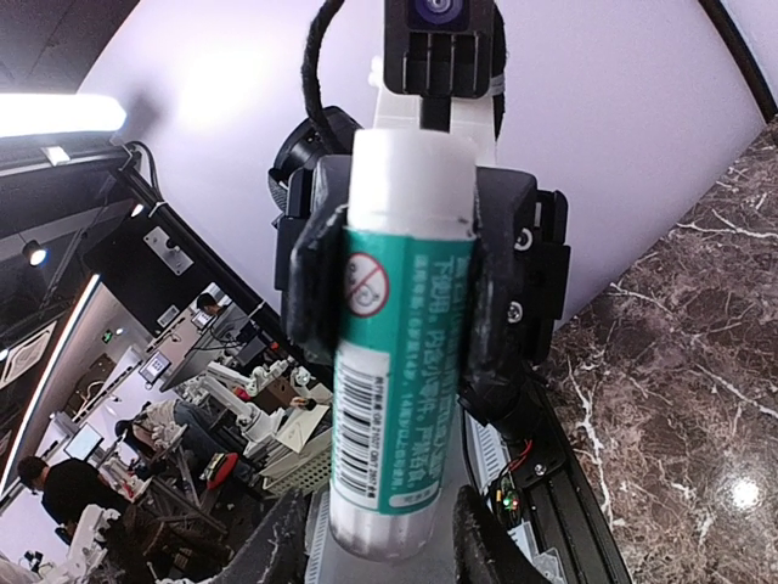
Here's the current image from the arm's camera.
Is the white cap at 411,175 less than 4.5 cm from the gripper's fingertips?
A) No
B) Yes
A
